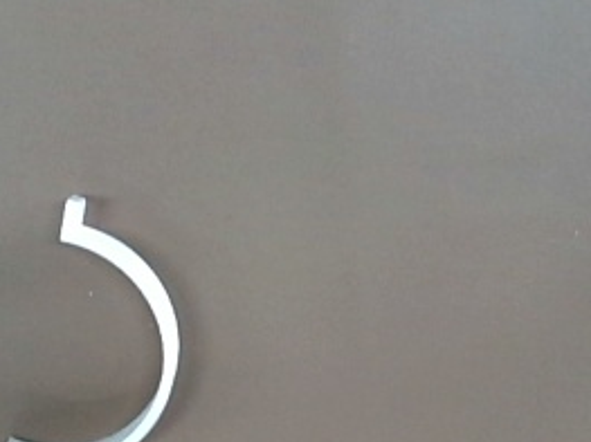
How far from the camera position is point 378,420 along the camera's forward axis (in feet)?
1.876

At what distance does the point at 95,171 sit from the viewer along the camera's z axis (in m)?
0.538

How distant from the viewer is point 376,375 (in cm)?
56.7

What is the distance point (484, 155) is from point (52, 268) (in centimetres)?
27.9

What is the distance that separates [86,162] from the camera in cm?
53.6

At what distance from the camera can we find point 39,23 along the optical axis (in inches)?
20.53

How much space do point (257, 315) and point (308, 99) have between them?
0.459 feet

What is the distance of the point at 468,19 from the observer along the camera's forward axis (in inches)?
20.90

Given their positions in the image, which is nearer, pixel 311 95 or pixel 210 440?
pixel 311 95

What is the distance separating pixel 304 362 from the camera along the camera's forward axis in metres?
0.563

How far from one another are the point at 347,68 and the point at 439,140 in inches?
2.84

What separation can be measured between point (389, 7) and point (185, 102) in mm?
136

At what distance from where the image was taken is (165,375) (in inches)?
21.63

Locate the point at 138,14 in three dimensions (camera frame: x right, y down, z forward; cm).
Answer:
(-9.5, -12.5, 52.3)

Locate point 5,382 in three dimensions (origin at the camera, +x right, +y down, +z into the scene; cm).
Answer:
(-18.9, 10.5, 55.7)

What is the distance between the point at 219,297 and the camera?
55.4 centimetres

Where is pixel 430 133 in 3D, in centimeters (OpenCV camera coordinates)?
(8.3, -5.4, 54.2)

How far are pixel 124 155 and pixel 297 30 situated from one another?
0.131 m

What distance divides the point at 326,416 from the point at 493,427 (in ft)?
0.359
